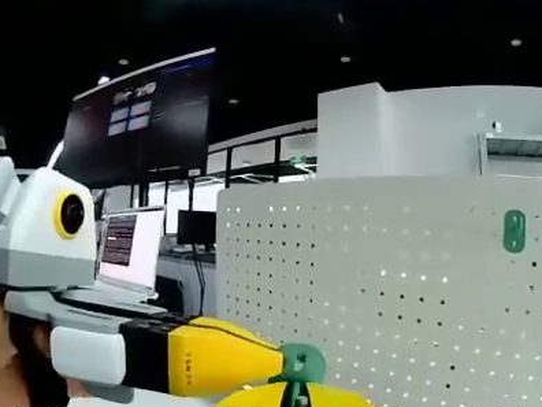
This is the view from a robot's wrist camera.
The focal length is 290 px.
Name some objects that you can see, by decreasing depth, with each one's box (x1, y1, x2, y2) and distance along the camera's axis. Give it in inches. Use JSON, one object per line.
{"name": "black computer monitor", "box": [177, 210, 216, 247], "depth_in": 111.1}
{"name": "silver laptop", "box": [63, 207, 166, 312], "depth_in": 30.8}
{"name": "large black display screen", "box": [56, 49, 215, 188], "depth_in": 25.6}
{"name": "green oval plastic piece", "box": [502, 210, 527, 254], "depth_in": 9.3}

